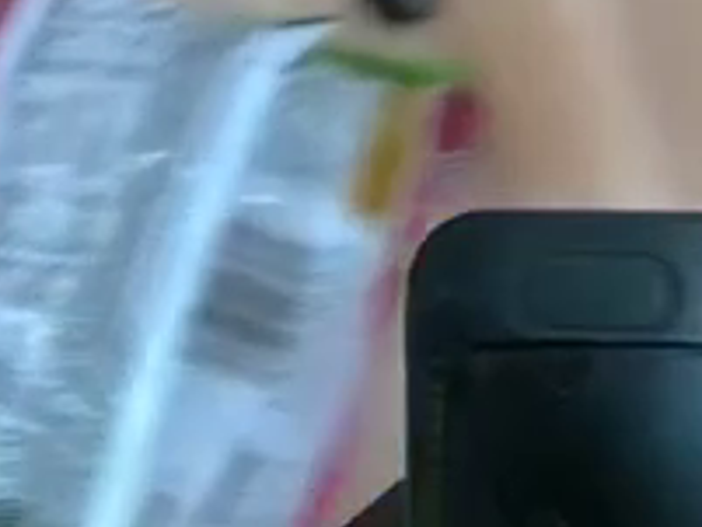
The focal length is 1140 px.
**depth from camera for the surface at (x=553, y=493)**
0.080 m

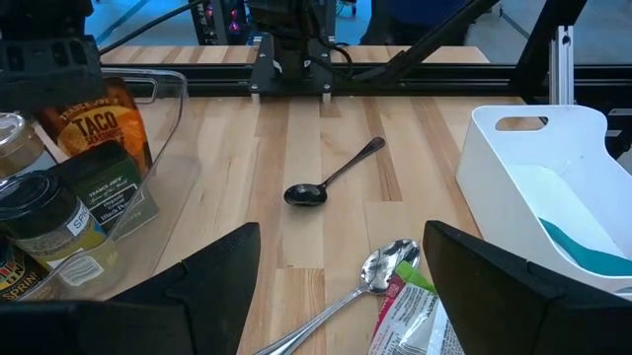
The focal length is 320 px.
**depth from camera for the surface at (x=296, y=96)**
0.494 m

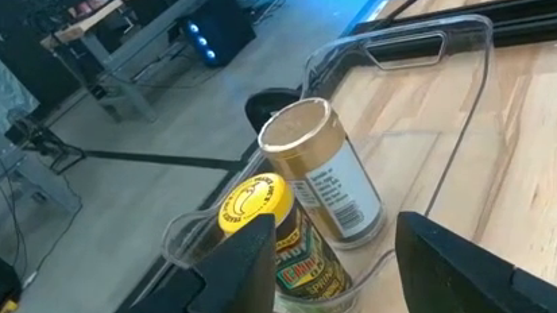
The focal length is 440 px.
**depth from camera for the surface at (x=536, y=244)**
0.274 m

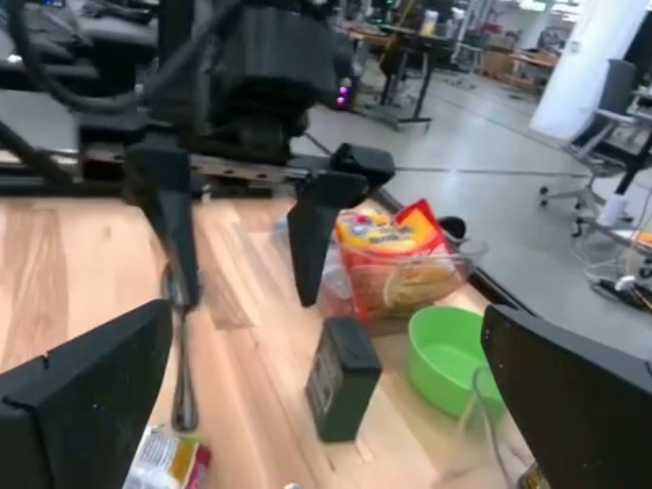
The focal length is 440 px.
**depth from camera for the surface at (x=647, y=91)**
3.004 m

